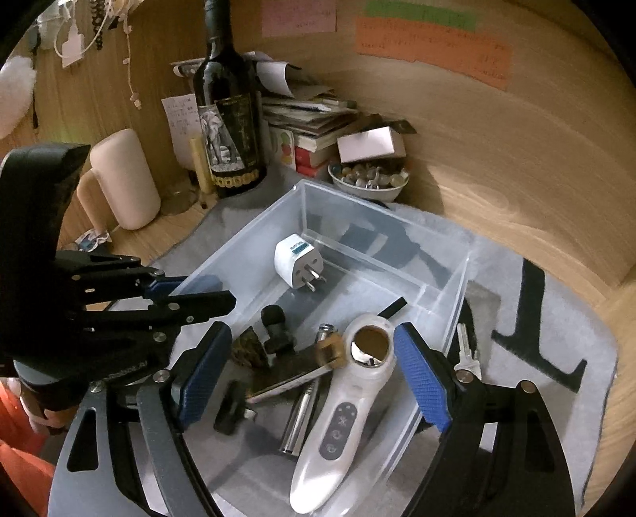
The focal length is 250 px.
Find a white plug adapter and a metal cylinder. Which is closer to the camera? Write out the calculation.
White plug adapter: at (296, 261), depth ~ 20.1 cm
Metal cylinder: at (302, 414), depth ~ 14.2 cm
Comparison: 14.2 < 20.1
Closer to the camera: metal cylinder
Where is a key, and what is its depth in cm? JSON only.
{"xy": [465, 350], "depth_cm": 17.7}
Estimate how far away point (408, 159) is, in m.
0.313
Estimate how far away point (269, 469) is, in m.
0.125
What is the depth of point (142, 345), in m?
0.087
